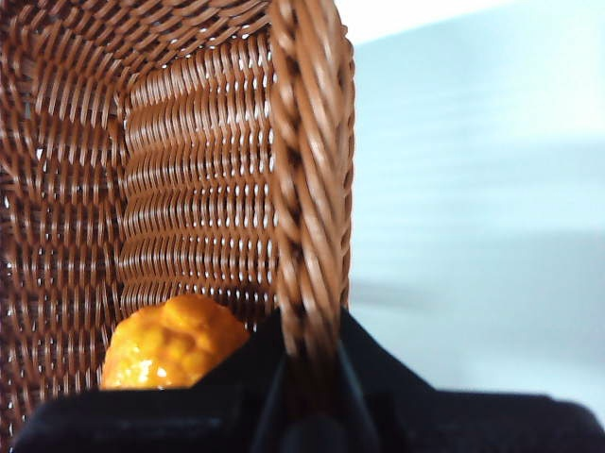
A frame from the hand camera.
The surface at 13,379 — depth? Report lengths in inches. Just the number.

8.0

The surface at 323,298 — depth? Report lengths in inches. Just the number.

3.7

The surface at 223,52 — depth? Report lengths in inches. Just the number.

7.6

The surface at 424,266 — depth? Report lengths in inches. Just the number.

10.7

The surface at 92,209 — depth? Report lengths in inches. Just the number.

8.9

The surface at 109,21 — depth? Report lengths in inches. Just the number.

7.8

